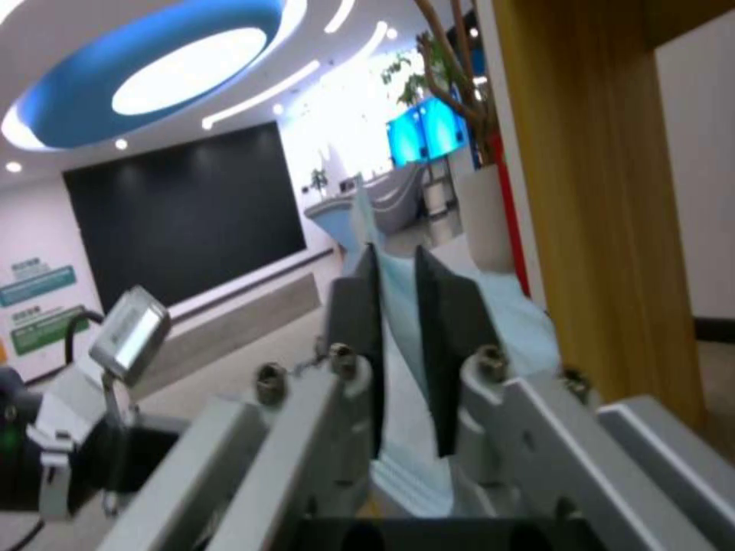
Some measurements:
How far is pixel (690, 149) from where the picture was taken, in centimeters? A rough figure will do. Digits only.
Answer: 84
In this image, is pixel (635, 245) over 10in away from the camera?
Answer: Yes
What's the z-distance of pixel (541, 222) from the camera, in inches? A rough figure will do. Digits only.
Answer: 19
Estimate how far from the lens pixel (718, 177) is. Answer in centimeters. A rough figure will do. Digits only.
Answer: 81
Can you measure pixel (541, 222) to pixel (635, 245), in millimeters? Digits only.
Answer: 231
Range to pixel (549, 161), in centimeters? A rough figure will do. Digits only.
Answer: 49
